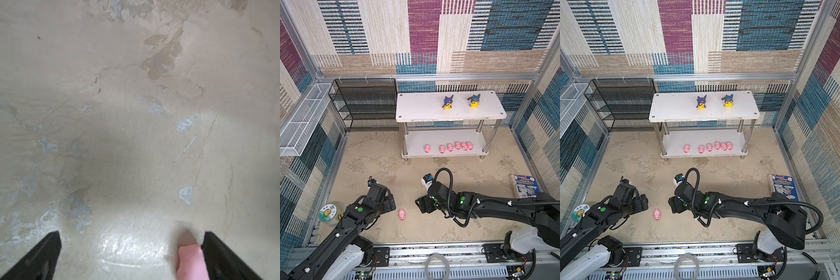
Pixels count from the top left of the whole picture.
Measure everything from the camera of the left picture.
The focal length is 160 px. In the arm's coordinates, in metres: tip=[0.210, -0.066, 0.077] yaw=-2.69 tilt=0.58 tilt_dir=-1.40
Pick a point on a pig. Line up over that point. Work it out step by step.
Pig: at (189, 264)
Where the gripper would land: (117, 193)
Gap right in the picture ≈ 0.060 m
Gap up in the picture ≈ -0.052 m
Picture right, in the arm's axes = (cos(yaw), sin(yaw)) = (cos(-2.69), sin(-2.69)) = (-0.900, -0.436)
Picture up, in the arm's axes = (-sin(yaw), cos(yaw)) = (0.436, -0.900)
Move = gap right · picture right + gap up · picture up = 0.060 · (-0.900, -0.436) + (-0.052) · (0.436, -0.900) = (-0.077, 0.021) m
Target = tip + move = (0.210, -0.066) + (-0.077, 0.021) = (0.133, -0.045) m
Length of the move = √((-0.077)² + 0.021²) = 0.080 m
Lined up to begin with (within 0.02 m)? 0.080 ≥ 0.02, so no
